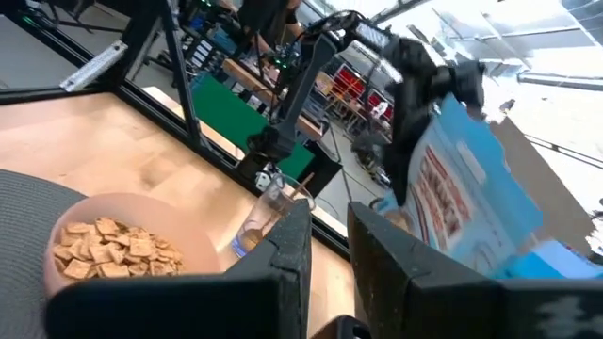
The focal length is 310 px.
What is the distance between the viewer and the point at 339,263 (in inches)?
29.23

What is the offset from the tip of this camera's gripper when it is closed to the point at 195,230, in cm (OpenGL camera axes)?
(-14.9, -6.1, -29.5)

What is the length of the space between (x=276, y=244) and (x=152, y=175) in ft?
1.75

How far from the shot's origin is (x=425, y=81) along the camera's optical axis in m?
0.48

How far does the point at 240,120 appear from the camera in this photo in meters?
1.76

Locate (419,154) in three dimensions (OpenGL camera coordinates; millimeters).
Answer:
(166, 21, -426)

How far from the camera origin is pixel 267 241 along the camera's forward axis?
73 mm

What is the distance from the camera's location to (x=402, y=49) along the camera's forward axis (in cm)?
51.4

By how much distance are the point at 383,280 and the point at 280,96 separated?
2.233 feet

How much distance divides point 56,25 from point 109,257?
29.74 inches

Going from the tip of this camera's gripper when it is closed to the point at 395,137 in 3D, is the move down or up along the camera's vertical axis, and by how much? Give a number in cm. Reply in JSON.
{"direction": "up", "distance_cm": 6.8}

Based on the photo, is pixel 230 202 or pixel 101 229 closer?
pixel 101 229

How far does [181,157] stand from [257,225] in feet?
0.85

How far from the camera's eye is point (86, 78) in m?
0.58

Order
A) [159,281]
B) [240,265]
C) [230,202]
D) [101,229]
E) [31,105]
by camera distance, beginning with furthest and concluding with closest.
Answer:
[230,202] > [31,105] > [101,229] > [240,265] > [159,281]

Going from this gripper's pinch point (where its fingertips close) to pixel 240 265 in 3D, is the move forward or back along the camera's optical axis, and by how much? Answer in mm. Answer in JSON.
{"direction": "back", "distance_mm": 47}

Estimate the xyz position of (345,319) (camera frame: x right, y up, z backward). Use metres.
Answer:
(0.043, -0.144, -0.293)

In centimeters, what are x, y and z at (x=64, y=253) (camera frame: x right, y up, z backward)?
(-21.3, -7.6, -27.4)

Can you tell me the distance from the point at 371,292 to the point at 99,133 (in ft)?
1.96

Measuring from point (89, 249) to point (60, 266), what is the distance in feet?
0.08

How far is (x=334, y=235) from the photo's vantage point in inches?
32.09

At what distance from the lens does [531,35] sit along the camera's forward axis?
3.57 metres

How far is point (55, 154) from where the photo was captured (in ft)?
1.42

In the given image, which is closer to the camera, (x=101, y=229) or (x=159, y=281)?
(x=159, y=281)

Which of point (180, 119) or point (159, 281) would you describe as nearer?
point (159, 281)

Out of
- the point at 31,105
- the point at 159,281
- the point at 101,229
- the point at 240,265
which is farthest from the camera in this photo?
the point at 31,105

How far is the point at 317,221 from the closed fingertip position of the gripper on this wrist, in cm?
71.2
